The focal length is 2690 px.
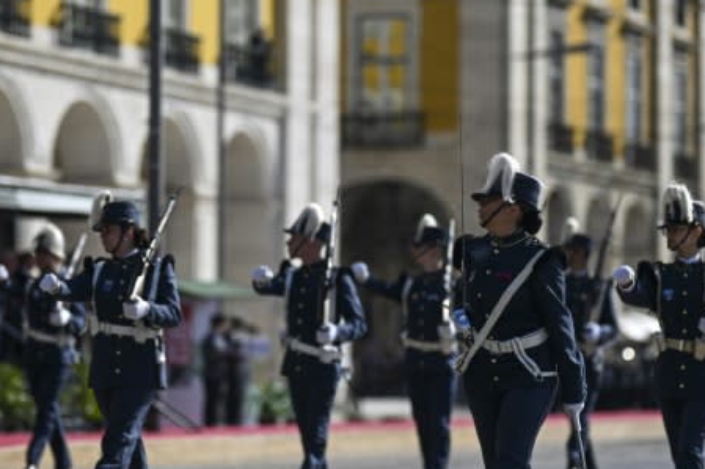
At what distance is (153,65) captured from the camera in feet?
99.0

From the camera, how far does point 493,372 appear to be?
13.5 meters

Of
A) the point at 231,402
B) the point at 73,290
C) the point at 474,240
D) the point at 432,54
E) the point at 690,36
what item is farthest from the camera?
the point at 690,36

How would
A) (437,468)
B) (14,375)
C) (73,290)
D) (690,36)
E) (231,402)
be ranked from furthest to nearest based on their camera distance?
(690,36)
(231,402)
(14,375)
(437,468)
(73,290)

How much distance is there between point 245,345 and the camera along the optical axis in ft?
115

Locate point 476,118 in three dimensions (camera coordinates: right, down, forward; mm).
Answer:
(2757, -2583, 59768)

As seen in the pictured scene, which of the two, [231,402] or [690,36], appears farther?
[690,36]

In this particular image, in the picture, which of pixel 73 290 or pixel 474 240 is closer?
pixel 474 240

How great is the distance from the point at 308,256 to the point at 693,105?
5444cm

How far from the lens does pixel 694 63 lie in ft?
237

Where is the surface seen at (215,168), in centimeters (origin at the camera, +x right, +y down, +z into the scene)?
(-228, -110, 4512)

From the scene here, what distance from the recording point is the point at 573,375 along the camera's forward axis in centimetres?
1339

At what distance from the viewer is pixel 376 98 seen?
6168cm

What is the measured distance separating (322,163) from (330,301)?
98.0ft

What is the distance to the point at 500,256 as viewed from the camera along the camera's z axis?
44.2 ft

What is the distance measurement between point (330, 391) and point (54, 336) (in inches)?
180

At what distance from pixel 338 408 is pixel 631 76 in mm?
28327

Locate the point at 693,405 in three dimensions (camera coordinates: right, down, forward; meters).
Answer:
(1.99, 1.00, 15.71)

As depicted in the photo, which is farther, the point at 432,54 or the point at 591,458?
the point at 432,54

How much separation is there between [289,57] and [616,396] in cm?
835

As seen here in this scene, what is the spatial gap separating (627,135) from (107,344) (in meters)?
51.9

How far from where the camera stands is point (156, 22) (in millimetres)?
29877

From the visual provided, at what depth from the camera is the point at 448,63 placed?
6040 cm
